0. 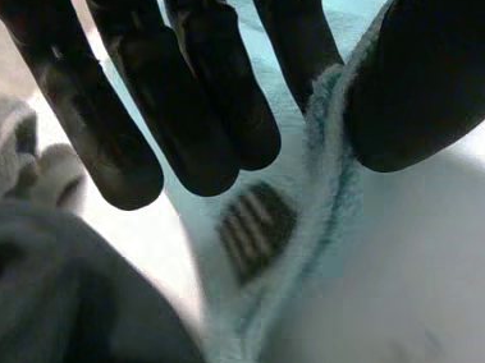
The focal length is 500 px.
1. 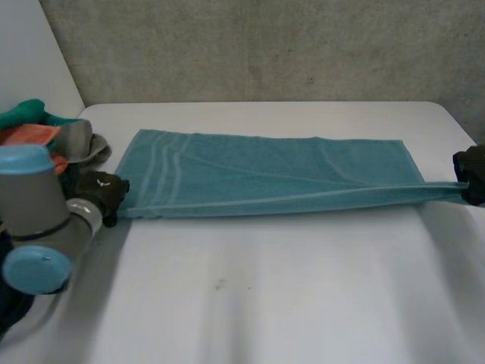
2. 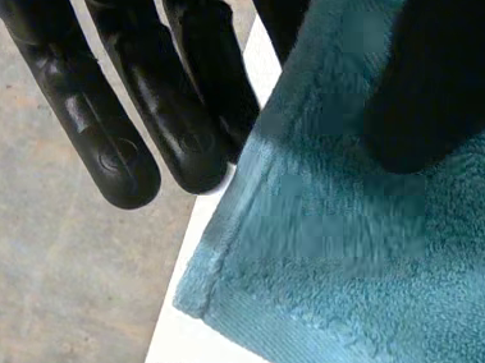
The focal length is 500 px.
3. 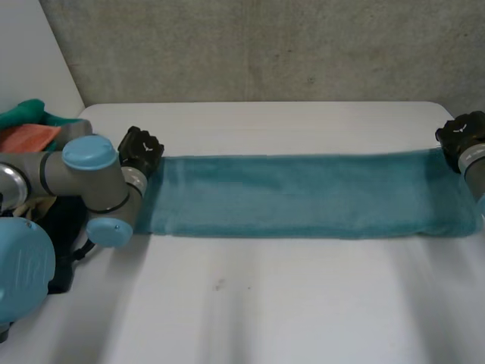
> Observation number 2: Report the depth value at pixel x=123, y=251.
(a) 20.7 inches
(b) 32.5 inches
(a)
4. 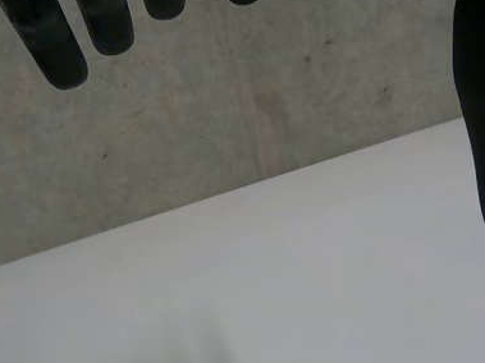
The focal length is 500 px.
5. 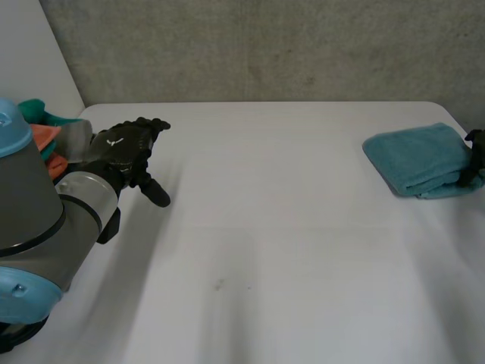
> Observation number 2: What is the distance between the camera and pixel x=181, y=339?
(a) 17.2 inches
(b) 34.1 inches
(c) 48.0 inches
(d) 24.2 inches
(a)
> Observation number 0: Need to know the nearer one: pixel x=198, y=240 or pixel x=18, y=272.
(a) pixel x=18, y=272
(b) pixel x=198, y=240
(a)
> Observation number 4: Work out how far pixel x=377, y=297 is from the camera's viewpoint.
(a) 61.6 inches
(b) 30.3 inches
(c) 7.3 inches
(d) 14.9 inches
(d)
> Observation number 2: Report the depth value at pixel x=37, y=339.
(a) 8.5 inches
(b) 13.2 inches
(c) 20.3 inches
(c)
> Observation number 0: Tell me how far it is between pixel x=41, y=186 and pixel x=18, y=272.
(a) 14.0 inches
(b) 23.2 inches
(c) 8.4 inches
(c)
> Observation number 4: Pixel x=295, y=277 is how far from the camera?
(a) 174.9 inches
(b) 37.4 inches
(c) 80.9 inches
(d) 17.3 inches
(d)
